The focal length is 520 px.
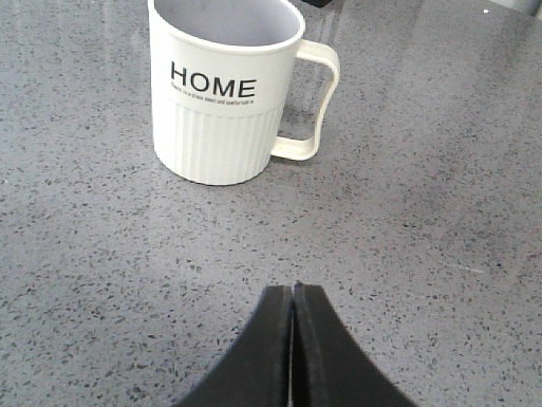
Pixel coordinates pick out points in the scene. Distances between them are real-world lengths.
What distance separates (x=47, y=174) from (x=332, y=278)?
0.561ft

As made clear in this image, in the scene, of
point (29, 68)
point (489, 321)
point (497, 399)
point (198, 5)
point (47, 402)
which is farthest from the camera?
point (29, 68)

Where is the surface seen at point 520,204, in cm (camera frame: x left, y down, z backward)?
(-17.4, 0.1, -35.9)

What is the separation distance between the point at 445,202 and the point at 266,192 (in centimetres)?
12.2

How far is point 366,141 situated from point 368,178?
0.138ft

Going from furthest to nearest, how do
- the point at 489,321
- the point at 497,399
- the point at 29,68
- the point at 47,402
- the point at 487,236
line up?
1. the point at 29,68
2. the point at 487,236
3. the point at 489,321
4. the point at 497,399
5. the point at 47,402

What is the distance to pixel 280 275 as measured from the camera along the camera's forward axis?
280mm

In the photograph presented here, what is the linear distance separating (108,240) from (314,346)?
0.695 ft

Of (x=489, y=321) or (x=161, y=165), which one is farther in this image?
(x=161, y=165)

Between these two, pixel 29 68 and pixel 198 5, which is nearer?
pixel 198 5

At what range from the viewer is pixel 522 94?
471mm

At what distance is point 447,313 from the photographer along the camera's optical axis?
0.921ft

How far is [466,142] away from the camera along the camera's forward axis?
40.3cm

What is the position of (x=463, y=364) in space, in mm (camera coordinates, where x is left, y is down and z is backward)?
(-97, 81, -260)

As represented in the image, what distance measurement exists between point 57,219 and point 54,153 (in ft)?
0.173

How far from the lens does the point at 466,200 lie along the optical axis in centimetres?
35.2

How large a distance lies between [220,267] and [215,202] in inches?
1.91

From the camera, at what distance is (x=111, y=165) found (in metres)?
0.316

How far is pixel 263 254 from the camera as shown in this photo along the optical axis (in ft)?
0.947

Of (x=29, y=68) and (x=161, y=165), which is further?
(x=29, y=68)

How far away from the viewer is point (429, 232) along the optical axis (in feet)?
1.061

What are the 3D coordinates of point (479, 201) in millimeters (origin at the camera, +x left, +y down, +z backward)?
(-143, -1, -354)

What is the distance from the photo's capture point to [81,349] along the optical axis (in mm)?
234
